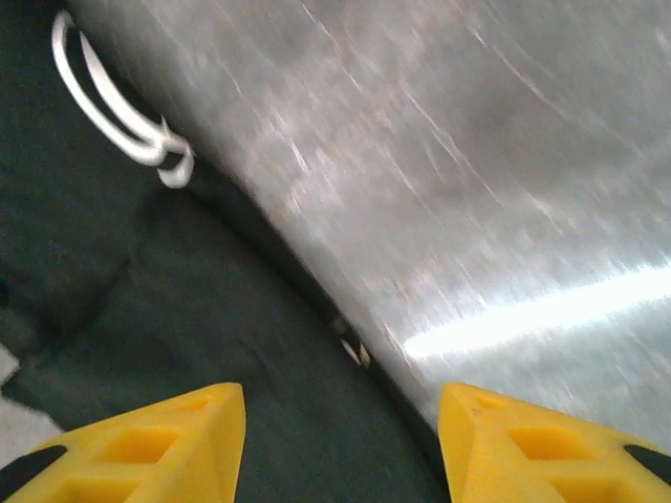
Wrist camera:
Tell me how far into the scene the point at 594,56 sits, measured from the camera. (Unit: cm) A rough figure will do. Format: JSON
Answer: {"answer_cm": 9}
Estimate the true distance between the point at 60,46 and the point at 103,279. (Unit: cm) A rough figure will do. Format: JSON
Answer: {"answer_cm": 10}
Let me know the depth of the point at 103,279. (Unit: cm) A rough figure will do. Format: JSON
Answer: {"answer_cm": 18}
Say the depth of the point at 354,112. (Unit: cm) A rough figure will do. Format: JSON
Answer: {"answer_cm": 12}
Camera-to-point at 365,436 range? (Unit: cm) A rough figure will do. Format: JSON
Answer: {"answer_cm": 17}
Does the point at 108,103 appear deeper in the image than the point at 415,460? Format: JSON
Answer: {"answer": false}
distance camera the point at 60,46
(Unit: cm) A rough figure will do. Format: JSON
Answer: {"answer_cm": 12}
